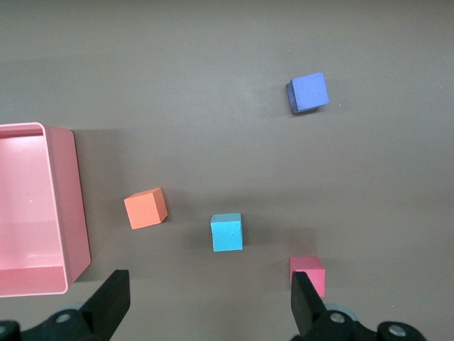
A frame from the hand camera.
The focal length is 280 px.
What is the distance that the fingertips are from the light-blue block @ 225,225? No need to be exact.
about 37cm
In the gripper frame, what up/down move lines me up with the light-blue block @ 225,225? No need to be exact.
7cm down
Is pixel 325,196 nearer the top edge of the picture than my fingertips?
yes
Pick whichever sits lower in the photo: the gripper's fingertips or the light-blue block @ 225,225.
the gripper's fingertips
